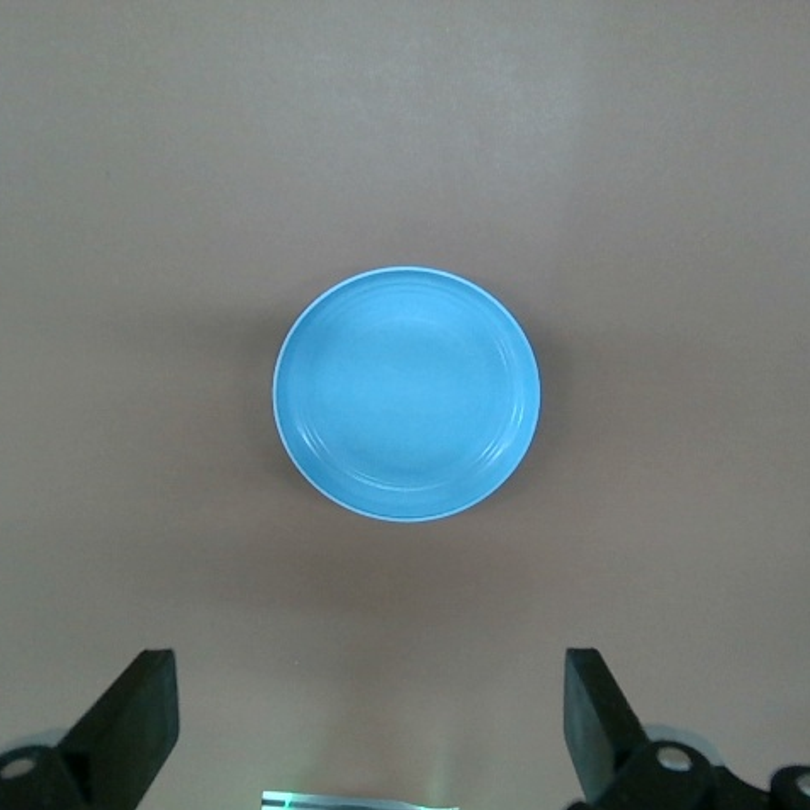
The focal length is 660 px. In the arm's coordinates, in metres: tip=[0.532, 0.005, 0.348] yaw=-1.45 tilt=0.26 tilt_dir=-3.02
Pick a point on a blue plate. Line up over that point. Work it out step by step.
Blue plate: at (406, 389)
Going straight down, the gripper lands at: (399, 339)
Error right in the picture ~ 0.004 m
Error up in the picture ~ -0.039 m
Picture right, in the arm's axes = (cos(yaw), sin(yaw)) = (cos(-1.45), sin(-1.45)) = (0.121, -0.993)
Picture up, in the arm's axes = (-sin(yaw), cos(yaw)) = (0.993, 0.121)
Move = error right * picture right + error up * picture up = 0.004 * (0.121, -0.993) + (-0.039) * (0.993, 0.121) = (-0.038, -0.009) m
Target = tip + move = (0.532, 0.005) + (-0.038, -0.009) = (0.494, -0.004) m
Length of the move = sqrt((-0.038)**2 + (-0.009)**2) = 0.039 m
Lined up before the move (within 0.02 m)? 0.039 >= 0.02, so no
